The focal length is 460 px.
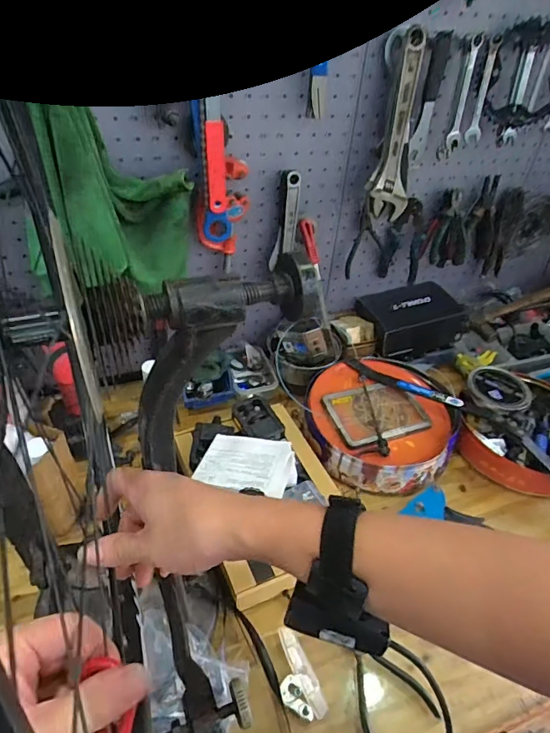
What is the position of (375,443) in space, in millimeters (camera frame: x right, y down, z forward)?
(181, 138, 831)

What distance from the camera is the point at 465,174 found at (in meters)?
0.982

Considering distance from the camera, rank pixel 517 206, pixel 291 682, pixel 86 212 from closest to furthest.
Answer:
pixel 291 682
pixel 86 212
pixel 517 206

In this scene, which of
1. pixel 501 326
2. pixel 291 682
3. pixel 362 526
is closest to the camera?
pixel 362 526

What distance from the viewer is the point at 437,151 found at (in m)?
0.872

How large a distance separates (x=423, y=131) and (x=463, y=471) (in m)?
0.643

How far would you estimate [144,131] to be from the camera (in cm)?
73.0

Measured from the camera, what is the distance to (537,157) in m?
0.979

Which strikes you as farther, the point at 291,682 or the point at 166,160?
the point at 166,160

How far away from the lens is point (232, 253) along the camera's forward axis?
0.875 m

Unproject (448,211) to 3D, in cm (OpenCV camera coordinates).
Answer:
(35.5, -31.7, 94.5)

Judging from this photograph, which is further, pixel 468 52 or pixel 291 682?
pixel 468 52

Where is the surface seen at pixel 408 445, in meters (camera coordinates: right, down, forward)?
(0.247, 0.146, 0.853)

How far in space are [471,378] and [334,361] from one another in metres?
0.284

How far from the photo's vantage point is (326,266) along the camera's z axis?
997 mm

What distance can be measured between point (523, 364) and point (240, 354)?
67.8 cm

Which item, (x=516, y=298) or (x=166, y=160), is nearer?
(x=166, y=160)

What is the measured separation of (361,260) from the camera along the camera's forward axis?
1.036 metres

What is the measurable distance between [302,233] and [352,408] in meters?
0.347

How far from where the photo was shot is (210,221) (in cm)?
80.0

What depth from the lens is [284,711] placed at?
587 mm

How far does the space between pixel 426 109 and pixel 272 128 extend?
0.897ft

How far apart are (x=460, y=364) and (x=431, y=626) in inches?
36.26
